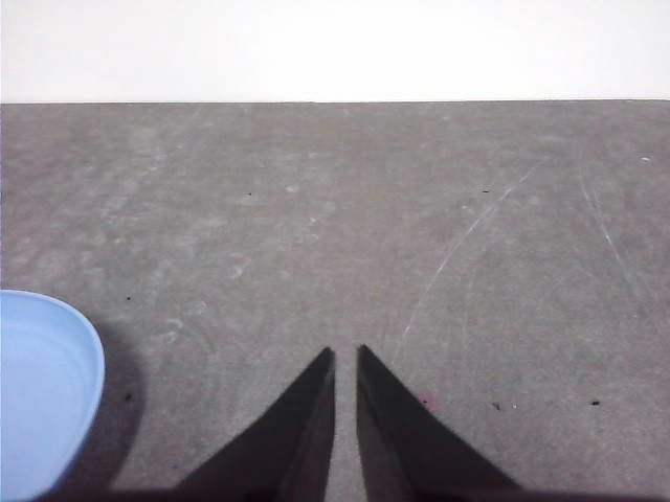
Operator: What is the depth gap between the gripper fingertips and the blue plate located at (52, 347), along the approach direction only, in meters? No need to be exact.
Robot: about 0.13 meters
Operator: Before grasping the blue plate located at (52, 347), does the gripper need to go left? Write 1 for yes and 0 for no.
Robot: 1
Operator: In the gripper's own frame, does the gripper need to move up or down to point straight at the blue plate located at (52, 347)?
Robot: down
